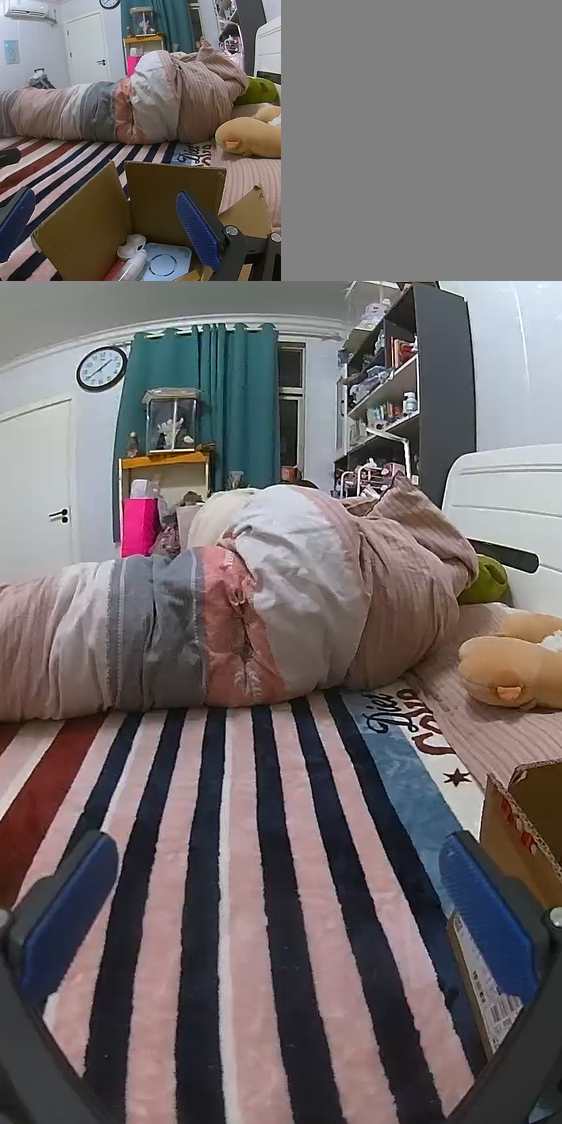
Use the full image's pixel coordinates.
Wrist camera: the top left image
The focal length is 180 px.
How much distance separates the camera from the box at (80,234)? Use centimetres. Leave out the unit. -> 17.7
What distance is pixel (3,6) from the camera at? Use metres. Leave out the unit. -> 1.657
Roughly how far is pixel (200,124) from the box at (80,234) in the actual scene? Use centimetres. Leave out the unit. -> 56.6
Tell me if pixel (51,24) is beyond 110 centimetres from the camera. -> Yes.
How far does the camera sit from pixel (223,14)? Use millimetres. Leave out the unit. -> 1787
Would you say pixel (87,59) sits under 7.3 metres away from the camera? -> Yes.
